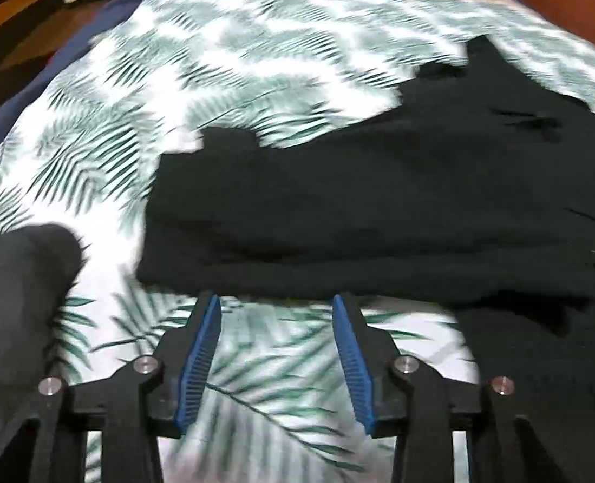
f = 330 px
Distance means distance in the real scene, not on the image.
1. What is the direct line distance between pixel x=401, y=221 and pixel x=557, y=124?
It's about 34.0 cm.
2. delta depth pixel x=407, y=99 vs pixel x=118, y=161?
Pixel x=407, y=99 is farther by 4.6 cm.
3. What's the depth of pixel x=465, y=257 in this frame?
18.4 cm, roughly.
